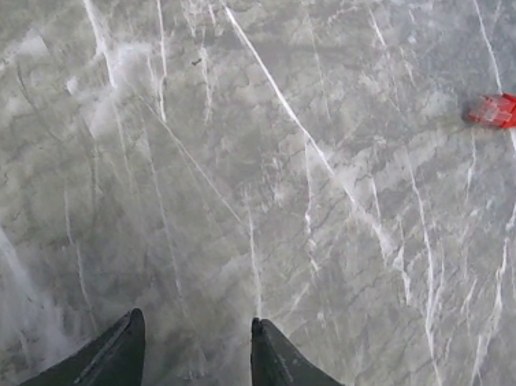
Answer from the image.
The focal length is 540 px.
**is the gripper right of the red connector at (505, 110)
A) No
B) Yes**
A

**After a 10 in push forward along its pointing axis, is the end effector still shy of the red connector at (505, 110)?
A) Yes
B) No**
B

